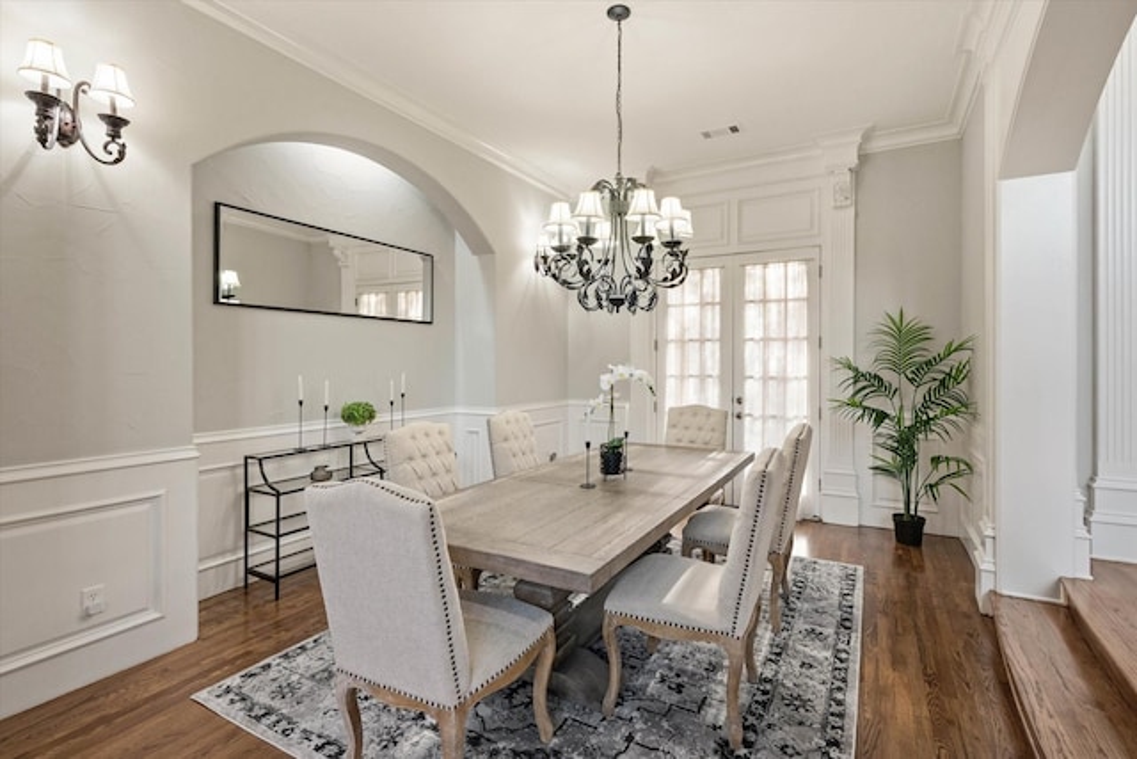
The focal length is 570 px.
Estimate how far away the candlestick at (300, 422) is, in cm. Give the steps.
Opposite edges: (300, 398), (300, 447)
Actual size ≈ 32.6 cm
Size in the image = 447 - 398 = 49 px
Depth = focal length · actual size / size in the image = 570 · 32.6 / 49 = 379.2 cm
